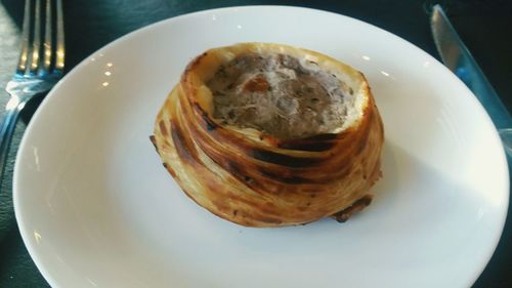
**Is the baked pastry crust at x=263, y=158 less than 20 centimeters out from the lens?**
Nope

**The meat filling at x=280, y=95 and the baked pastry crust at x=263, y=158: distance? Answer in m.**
0.045

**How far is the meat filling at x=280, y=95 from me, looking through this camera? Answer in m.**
0.391

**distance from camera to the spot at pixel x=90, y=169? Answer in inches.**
15.9

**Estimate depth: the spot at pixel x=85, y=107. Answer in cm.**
43.1

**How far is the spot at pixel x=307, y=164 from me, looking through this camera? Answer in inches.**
14.2

